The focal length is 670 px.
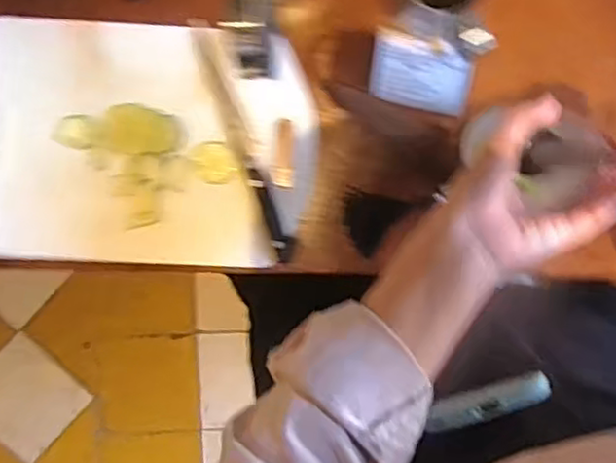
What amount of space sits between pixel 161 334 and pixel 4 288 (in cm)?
33.0

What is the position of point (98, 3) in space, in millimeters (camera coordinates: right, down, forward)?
(-189, -207, 622)

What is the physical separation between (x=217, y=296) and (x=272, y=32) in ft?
3.026

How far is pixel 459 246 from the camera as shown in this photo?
1.242 feet

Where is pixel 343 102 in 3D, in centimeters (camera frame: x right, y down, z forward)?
(3.3, -11.9, 61.9)

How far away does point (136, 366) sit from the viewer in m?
1.466

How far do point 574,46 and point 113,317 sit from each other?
3.691ft

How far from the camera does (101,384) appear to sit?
4.841 feet

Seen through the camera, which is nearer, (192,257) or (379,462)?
(379,462)

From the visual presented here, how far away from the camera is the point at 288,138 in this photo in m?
0.620

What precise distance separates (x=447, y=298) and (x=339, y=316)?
0.063 metres

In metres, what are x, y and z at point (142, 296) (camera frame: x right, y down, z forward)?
(-0.342, 0.135, 1.431)

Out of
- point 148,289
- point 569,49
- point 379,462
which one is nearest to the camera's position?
point 379,462

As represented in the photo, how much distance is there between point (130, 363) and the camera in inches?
57.74

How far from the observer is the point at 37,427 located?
1493 mm

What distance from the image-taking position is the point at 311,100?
0.616 m

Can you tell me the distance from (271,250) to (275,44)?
18.8 cm

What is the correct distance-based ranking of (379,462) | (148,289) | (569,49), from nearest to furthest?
(379,462), (569,49), (148,289)

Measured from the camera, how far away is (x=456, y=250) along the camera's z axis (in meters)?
0.379

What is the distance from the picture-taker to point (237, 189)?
0.620 meters

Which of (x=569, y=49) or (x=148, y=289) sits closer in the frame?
(x=569, y=49)

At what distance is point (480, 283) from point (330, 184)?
0.267 m

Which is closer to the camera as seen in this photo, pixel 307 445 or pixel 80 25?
pixel 307 445
